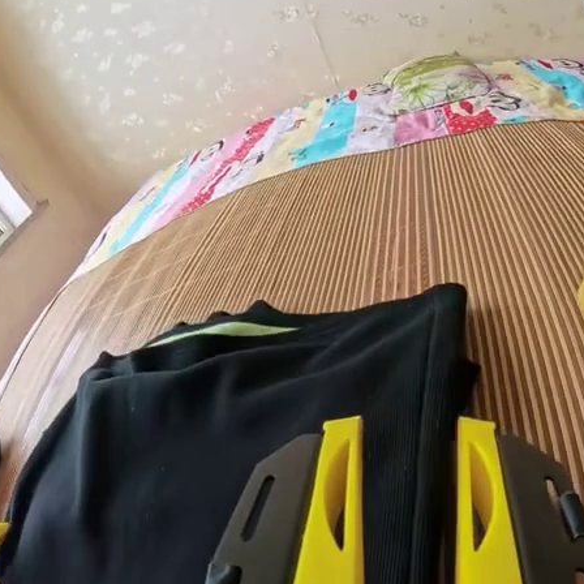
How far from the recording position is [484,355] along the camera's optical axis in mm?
331

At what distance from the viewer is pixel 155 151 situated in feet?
6.868

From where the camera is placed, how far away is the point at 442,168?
714mm

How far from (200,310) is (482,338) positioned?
0.481 meters

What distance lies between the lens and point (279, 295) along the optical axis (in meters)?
0.581

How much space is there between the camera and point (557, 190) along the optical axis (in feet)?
1.660

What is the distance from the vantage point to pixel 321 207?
77.1cm

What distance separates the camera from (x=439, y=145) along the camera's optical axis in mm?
826

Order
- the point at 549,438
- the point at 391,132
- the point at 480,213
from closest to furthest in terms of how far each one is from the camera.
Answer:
the point at 549,438, the point at 480,213, the point at 391,132

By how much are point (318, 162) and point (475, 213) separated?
56.2cm

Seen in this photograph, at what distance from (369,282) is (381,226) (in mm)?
153

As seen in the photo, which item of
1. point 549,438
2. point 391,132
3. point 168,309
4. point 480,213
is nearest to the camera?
point 549,438

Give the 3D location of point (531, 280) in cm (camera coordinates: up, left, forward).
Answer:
(3.1, -27.3, 38.0)

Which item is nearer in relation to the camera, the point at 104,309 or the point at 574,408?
the point at 574,408

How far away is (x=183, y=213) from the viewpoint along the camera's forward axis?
123.2 centimetres

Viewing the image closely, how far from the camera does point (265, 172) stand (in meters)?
1.137

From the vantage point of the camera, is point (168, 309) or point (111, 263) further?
point (111, 263)

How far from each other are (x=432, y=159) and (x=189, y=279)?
562 mm

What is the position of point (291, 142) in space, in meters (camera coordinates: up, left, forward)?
(0.528, 0.025, 1.321)

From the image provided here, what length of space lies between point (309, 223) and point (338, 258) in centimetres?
16.9

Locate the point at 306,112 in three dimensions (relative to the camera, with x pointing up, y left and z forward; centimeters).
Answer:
(80.4, -2.2, 163.9)

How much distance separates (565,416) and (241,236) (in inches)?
28.06

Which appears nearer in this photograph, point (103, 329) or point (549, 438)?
point (549, 438)
